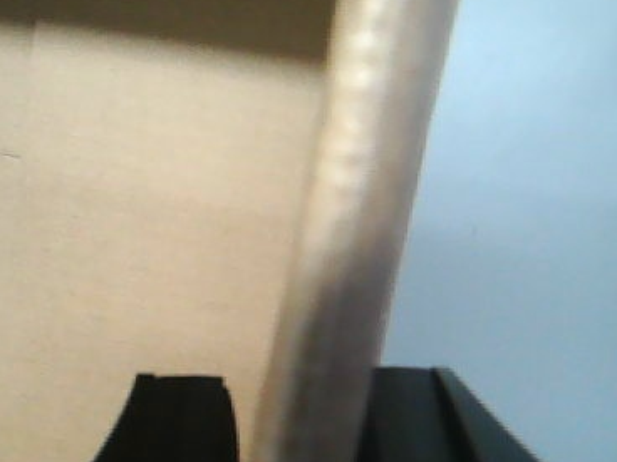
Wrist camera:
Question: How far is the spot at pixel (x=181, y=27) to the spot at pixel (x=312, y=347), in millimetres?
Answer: They're about 244 mm apart.

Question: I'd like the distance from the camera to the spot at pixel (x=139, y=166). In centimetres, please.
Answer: Roughly 31.8 cm from the viewpoint.

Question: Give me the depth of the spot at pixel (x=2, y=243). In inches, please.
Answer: That's 13.1 in.

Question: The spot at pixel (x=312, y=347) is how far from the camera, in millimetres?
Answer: 85 mm from the camera.

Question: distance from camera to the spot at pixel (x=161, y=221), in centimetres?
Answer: It's about 32.0 cm away.

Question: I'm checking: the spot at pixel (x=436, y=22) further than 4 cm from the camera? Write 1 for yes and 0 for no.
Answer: 1

